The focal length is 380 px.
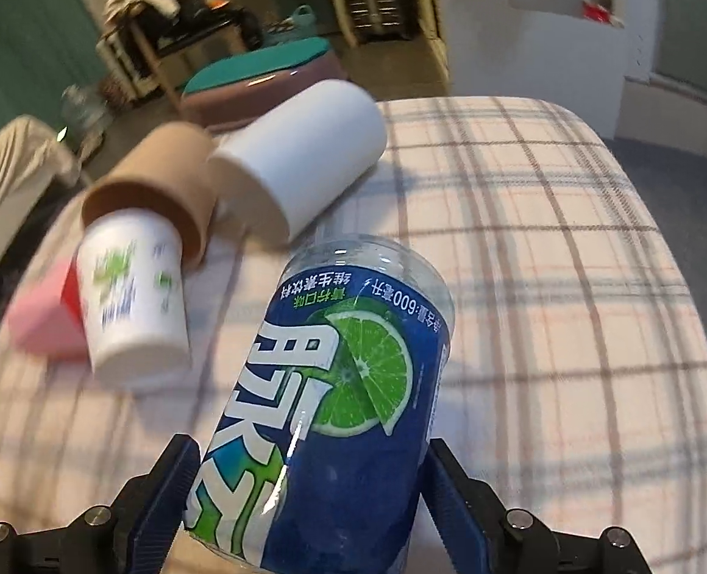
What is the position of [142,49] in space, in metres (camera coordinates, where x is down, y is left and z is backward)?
(-1.144, 0.898, -1.269)

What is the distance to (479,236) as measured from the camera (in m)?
0.208

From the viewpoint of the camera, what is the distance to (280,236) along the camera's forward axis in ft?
0.720

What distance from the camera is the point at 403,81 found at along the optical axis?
1.503m

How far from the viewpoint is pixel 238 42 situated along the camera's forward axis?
1.386 m

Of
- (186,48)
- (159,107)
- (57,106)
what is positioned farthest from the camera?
(57,106)

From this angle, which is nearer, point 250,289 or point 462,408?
point 462,408

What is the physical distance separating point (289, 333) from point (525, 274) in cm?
13.9

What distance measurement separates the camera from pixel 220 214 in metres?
0.267

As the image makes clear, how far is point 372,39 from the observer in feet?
6.233

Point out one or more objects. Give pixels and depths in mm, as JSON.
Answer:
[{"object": "lime label", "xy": [334, 421], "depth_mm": 87}]

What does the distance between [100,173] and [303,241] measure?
6.751 ft

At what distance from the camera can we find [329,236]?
230 mm

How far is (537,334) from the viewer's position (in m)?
0.166

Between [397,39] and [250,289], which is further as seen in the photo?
[397,39]

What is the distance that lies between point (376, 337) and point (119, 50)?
2890 mm

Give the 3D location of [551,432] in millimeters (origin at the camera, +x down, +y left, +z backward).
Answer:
(58, -88, -137)

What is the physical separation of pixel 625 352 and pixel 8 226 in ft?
5.778
